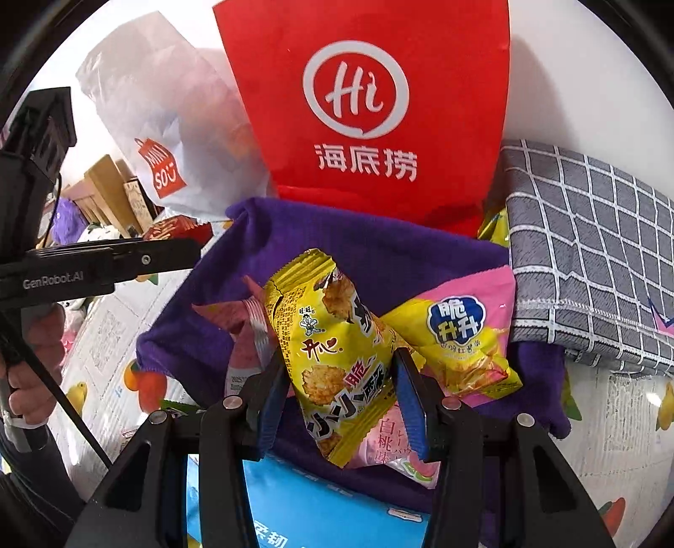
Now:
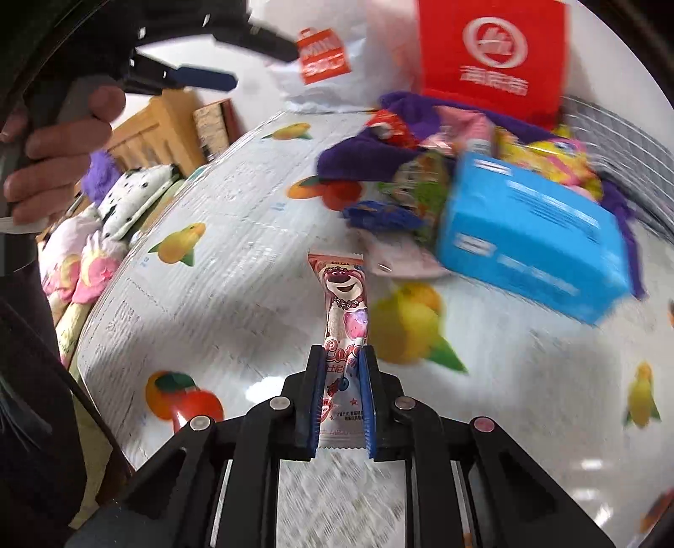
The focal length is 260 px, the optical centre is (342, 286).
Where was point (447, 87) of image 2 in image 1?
[305, 181]
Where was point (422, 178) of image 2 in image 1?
hidden
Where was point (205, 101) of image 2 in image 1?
[132, 172]
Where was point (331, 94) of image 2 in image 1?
[185, 207]
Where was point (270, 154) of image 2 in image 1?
[127, 303]
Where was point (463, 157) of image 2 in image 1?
hidden
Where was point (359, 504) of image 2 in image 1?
out of view
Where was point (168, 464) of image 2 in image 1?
on the gripper
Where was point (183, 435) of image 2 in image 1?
on the gripper
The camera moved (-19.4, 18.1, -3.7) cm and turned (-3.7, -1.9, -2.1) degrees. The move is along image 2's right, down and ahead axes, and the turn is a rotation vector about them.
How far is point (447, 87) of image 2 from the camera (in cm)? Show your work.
In image 1: (305, 181)
Lens distortion: too large to triangulate
Estimated depth ≈ 28.9 cm
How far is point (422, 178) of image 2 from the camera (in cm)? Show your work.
In image 1: hidden, so can't triangulate
Estimated depth ≈ 17.1 cm
